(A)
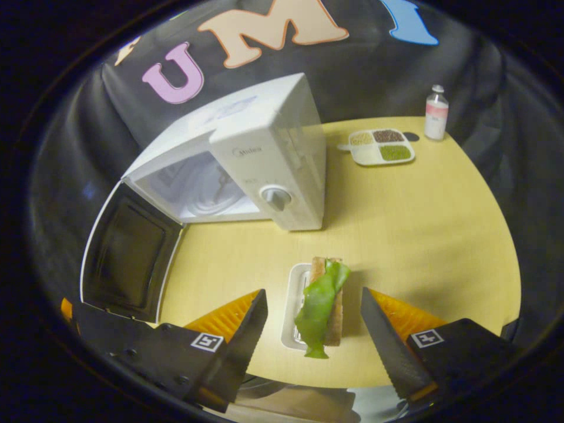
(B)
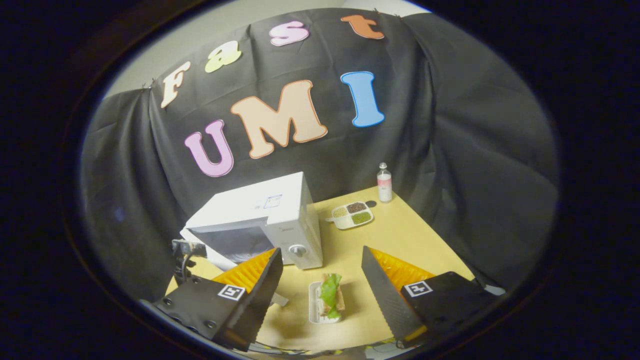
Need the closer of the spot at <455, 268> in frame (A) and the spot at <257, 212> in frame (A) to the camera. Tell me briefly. Should be the spot at <455, 268> in frame (A).
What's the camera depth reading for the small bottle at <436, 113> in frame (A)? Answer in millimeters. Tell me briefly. About 274 millimetres.
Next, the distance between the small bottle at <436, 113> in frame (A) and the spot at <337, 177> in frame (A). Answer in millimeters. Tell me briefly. Estimated: 325 millimetres.
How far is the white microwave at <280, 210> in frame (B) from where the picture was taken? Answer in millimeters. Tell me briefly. I'd estimate 374 millimetres.
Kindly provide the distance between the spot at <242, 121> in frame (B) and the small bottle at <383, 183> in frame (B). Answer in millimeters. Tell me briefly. 672 millimetres or so.
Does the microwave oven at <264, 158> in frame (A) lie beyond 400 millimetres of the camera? nope
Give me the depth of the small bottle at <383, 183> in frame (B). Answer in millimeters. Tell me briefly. Roughly 611 millimetres.
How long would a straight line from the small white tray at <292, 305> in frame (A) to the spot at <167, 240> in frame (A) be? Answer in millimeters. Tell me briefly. Close to 393 millimetres.
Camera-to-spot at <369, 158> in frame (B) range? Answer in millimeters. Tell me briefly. Estimated at 721 millimetres.
